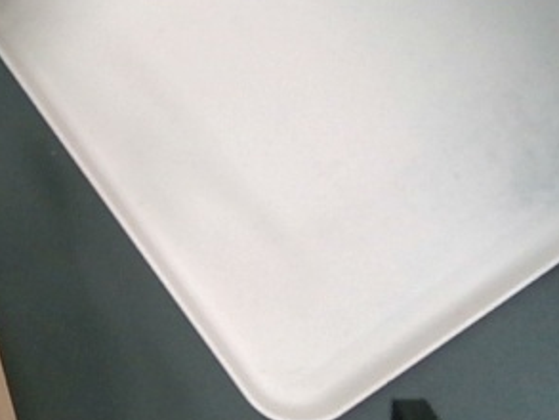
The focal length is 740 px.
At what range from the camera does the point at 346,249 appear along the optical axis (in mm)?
391

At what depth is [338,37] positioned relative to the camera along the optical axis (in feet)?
1.25

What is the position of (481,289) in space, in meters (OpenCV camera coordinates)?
(0.103, 0.040, 0.392)

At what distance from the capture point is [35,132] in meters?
0.39

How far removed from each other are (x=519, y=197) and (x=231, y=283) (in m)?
0.15

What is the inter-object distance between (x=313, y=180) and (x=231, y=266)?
0.06m

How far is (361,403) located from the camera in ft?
1.31

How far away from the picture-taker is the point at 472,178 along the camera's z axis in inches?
15.27

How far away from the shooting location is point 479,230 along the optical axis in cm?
39.0

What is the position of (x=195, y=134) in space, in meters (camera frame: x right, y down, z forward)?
(-0.045, -0.040, 0.386)

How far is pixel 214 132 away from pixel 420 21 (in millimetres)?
121

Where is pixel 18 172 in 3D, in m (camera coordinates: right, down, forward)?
(-0.143, -0.020, 0.389)

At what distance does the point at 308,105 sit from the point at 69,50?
5.15 inches

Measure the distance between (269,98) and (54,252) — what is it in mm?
143

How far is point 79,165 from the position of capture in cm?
38.8

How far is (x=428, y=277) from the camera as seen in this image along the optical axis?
39.2cm

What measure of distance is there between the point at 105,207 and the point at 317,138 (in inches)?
4.67

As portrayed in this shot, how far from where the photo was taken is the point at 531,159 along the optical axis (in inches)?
15.24
